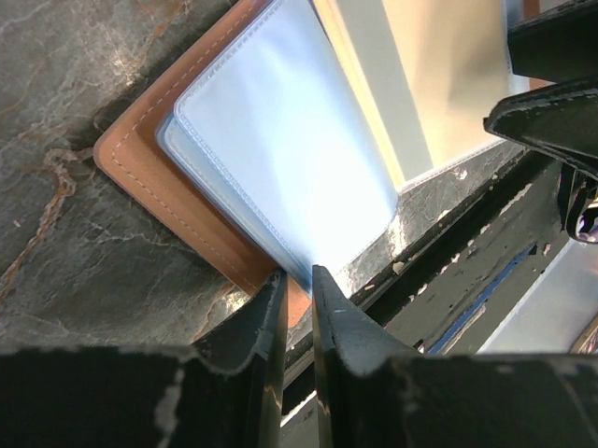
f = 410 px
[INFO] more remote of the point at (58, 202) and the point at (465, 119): point at (465, 119)
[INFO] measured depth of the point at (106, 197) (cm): 10.6
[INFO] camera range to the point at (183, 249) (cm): 12.6
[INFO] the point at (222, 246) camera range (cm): 12.7
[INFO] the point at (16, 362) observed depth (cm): 3.3
